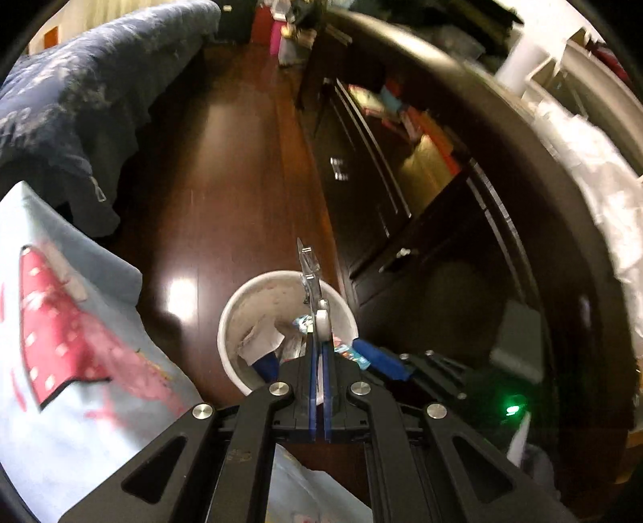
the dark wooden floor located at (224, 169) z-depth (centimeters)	79.1
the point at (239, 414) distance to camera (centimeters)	6.5
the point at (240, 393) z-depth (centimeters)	52.8
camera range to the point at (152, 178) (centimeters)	68.6
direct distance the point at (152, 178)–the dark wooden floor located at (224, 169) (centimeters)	27.5
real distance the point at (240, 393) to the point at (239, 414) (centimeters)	54.6
